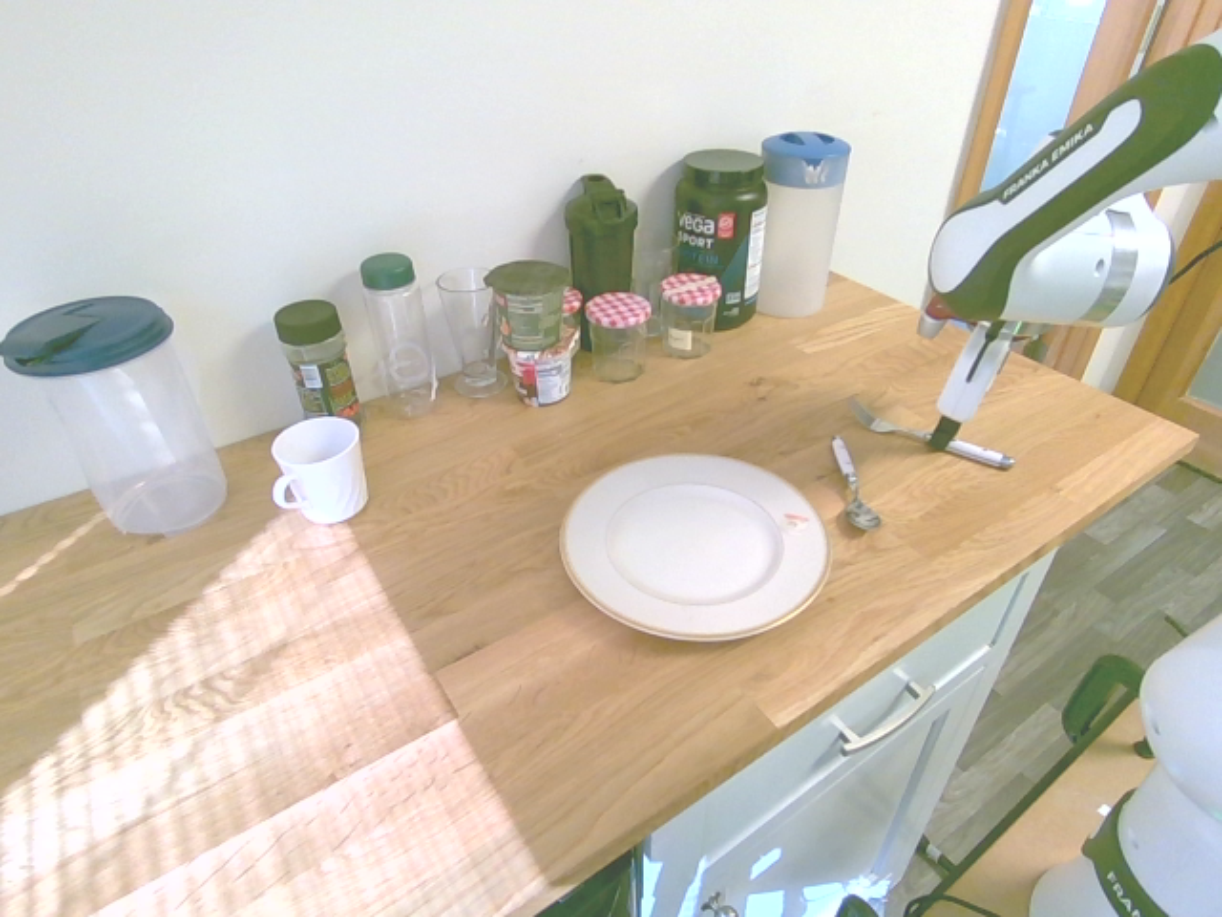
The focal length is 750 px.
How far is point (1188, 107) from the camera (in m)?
0.422
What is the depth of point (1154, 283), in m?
0.577
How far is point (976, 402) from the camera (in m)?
0.711
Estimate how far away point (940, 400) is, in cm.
73.0
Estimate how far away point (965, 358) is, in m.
0.703
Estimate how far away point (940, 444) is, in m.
0.853
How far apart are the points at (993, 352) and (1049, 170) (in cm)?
21.6
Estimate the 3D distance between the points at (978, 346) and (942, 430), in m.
0.156
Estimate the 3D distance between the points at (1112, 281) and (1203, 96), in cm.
18.1
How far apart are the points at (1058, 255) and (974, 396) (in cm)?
16.9
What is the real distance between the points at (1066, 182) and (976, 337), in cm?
23.1
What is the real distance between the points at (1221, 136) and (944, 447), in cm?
46.6
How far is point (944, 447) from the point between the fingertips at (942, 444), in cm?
1.4
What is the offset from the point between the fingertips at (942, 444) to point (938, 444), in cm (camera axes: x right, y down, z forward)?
-0.9, 0.0, -1.1
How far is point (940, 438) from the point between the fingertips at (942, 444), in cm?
2.2
